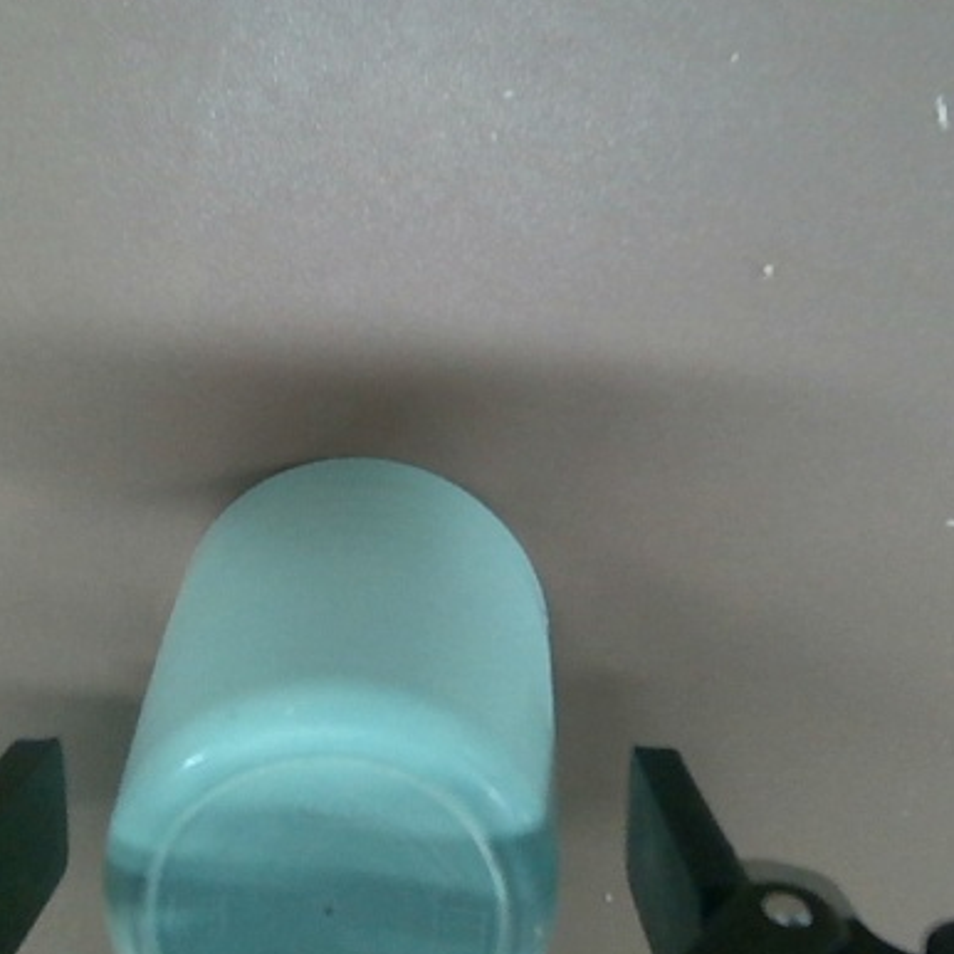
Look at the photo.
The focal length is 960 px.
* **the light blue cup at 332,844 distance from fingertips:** 55 mm.
